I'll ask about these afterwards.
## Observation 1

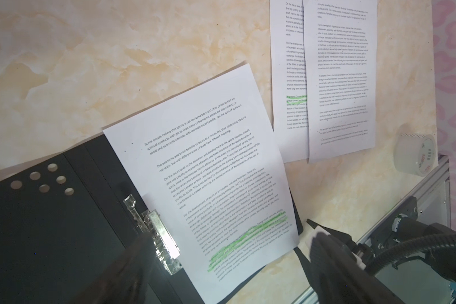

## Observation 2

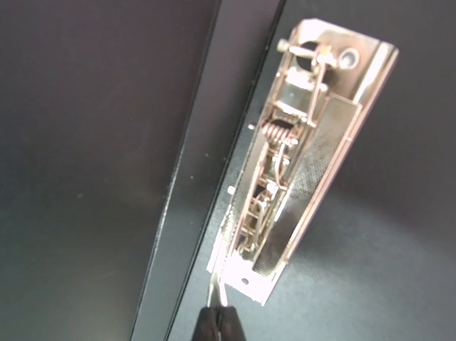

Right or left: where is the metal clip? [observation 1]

Left.

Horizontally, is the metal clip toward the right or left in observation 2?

Right.

